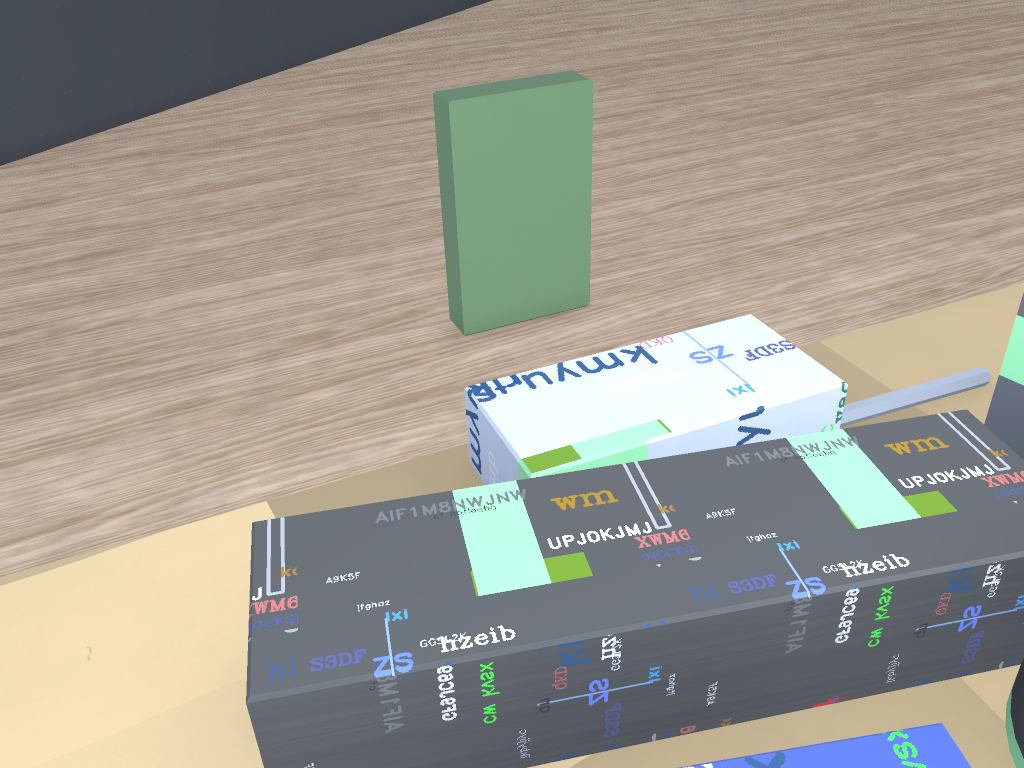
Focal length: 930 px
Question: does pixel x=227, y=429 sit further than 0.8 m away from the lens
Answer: Yep

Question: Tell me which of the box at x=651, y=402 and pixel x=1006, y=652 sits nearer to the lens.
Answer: Pixel x=1006, y=652

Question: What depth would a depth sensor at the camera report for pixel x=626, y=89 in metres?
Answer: About 3.02 m

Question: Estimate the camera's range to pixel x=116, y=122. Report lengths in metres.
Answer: About 2.84 m

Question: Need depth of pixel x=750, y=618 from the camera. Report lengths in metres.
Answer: About 0.18 m

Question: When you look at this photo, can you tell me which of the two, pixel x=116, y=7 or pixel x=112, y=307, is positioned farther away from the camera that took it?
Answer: Pixel x=116, y=7

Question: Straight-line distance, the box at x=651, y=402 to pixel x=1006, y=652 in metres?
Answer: About 0.10 m

